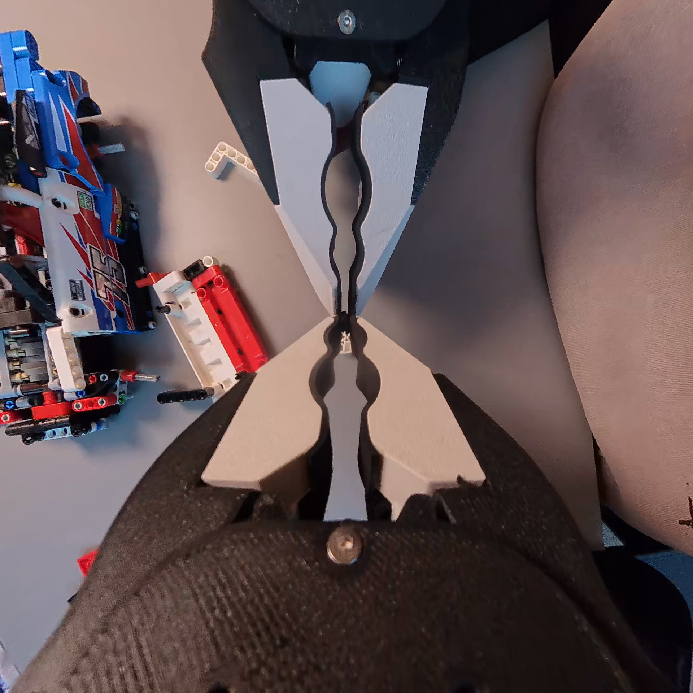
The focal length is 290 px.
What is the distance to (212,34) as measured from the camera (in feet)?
0.321

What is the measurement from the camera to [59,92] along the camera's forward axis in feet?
0.558

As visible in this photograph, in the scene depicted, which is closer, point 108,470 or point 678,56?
point 678,56

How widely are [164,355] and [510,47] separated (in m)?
0.334

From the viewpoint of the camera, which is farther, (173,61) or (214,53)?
(173,61)

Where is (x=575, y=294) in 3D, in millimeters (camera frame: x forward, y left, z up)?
(191, -150, 34)

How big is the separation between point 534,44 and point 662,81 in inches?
4.15

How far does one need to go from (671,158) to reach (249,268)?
0.248 metres

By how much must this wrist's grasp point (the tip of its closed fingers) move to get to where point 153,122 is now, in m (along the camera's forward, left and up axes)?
(0.061, 0.142, 0.150)

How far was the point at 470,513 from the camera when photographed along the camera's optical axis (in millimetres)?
58

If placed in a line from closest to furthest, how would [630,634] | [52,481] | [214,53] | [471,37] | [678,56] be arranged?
[630,634], [214,53], [678,56], [471,37], [52,481]

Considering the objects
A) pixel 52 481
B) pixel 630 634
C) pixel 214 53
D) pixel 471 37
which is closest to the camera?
pixel 630 634

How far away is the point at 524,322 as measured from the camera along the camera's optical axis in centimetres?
21.0

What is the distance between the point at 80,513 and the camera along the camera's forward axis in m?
0.217

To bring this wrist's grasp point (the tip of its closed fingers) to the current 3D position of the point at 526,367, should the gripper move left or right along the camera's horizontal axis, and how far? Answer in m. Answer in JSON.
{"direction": "right", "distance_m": 0.130}

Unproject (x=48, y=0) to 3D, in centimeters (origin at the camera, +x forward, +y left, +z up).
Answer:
(21.3, 21.8, 25.4)

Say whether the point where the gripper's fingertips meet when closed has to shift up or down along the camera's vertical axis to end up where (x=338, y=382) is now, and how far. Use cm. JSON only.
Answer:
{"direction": "down", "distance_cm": 4.0}

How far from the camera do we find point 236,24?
0.097 m

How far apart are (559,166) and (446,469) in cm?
23.0

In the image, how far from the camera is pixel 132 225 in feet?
0.682

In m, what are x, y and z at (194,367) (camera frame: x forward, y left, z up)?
(0.202, 0.106, -0.015)

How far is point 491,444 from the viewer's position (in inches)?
2.87

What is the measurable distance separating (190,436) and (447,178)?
0.748 ft

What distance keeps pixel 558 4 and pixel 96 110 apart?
327 mm

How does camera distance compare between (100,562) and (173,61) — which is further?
(173,61)

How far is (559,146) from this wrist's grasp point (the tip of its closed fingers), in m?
0.190

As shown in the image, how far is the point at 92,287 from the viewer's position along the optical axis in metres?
0.178
